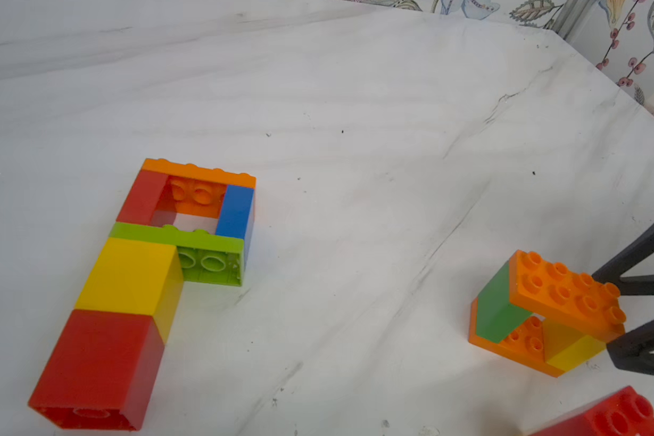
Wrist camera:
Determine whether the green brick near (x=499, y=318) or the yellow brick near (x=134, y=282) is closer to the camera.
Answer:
the yellow brick
